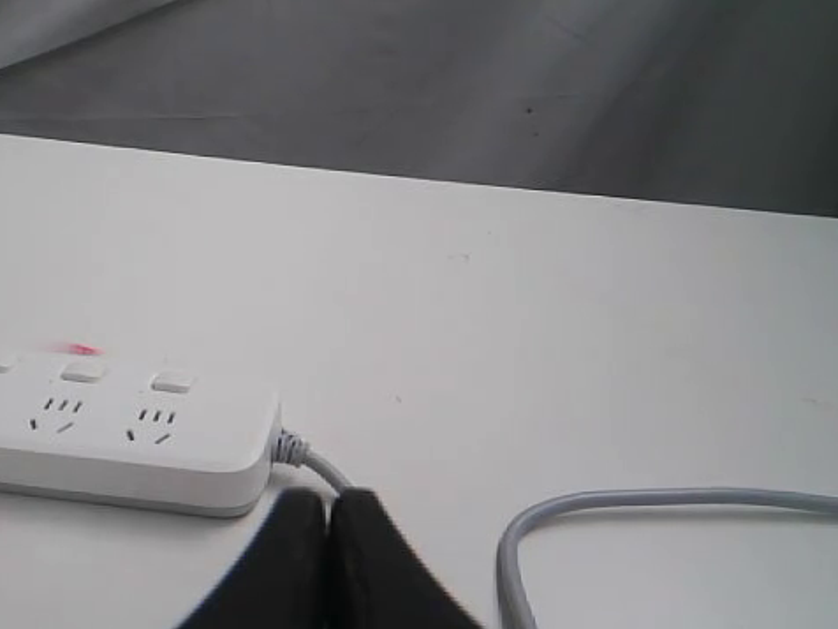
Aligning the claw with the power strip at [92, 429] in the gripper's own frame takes 96 mm to the left and 88 mm down.
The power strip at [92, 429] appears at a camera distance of 377 mm.
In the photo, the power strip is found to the left of the gripper.
